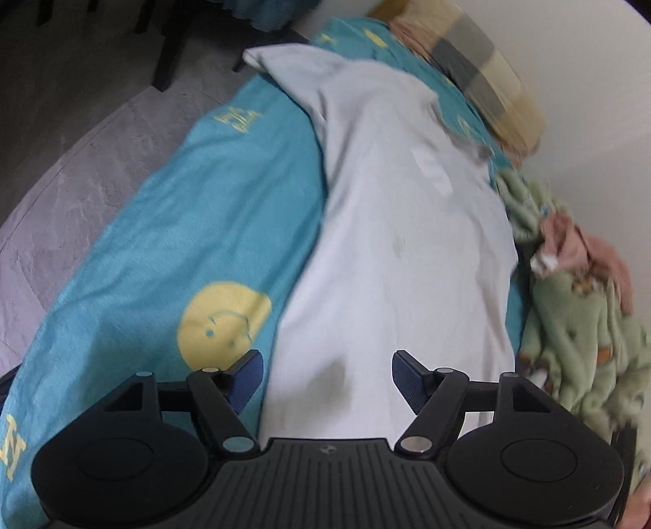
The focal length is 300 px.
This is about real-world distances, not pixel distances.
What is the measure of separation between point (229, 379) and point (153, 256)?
6.34 inches

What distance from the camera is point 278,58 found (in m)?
0.37

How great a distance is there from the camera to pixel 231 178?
0.28m

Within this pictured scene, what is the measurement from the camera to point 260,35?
3.190 feet

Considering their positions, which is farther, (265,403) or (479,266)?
(479,266)

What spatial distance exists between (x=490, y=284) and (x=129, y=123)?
92.8cm

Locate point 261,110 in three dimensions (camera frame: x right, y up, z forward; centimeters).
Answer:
(-8.6, 22.2, 33.7)

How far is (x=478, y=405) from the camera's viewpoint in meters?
0.09

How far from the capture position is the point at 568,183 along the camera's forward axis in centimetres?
109.6

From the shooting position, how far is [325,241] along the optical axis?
28.6 cm

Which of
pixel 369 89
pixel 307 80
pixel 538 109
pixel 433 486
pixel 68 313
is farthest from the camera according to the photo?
pixel 538 109

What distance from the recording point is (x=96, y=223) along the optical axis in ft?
1.69

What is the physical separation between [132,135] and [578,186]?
177.3cm

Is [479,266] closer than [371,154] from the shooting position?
No

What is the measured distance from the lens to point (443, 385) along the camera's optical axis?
8.8cm

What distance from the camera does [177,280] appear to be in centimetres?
21.8

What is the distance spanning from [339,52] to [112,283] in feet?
1.97

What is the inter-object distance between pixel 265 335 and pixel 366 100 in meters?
0.37

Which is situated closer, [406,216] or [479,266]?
[406,216]

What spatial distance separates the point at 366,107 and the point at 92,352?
431 millimetres

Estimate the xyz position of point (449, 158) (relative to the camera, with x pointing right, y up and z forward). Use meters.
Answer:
(0.220, 0.229, 0.487)

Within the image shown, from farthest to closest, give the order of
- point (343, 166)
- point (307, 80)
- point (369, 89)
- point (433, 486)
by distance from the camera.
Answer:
point (369, 89) → point (307, 80) → point (343, 166) → point (433, 486)

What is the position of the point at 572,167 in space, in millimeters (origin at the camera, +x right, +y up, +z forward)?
(1225, 584, 1069)
